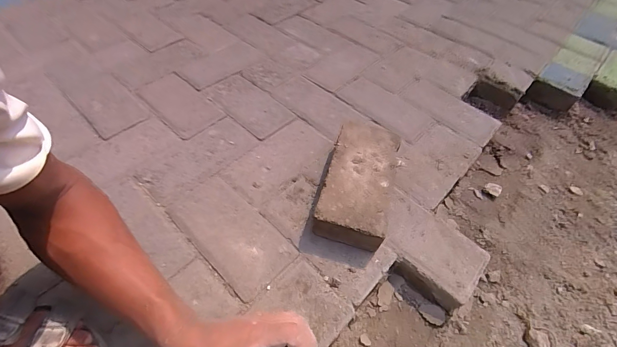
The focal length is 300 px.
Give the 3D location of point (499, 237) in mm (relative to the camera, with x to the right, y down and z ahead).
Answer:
(342, 114, 544)

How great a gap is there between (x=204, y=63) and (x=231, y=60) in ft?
0.21

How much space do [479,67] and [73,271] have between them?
0.85 m

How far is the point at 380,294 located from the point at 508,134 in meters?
0.50

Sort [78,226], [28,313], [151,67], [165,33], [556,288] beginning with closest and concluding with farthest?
1. [78,226]
2. [28,313]
3. [556,288]
4. [151,67]
5. [165,33]

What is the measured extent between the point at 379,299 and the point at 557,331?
0.867 ft

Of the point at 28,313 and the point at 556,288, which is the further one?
the point at 556,288

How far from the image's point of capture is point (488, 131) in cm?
61.5

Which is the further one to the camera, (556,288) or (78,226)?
(556,288)

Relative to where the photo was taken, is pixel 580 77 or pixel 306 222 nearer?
pixel 306 222

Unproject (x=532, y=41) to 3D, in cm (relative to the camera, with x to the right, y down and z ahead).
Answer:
(59.6, -35.2, 80.7)

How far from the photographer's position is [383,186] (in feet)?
1.51

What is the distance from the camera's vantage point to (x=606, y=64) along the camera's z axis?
29.45 inches

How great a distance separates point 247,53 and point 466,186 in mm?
588

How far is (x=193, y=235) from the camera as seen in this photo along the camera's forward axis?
46.1 centimetres

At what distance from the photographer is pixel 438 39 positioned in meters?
0.81

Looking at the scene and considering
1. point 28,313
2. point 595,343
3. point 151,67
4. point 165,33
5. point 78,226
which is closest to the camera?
point 78,226

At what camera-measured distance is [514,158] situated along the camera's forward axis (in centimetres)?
65.4

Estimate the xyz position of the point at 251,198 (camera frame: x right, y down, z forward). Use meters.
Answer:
(-0.096, 0.041, 0.507)

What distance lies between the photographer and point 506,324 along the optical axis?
0.46m

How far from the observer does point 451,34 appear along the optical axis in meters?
0.81

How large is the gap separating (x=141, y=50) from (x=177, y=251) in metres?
0.56

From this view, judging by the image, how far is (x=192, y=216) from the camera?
0.48 metres
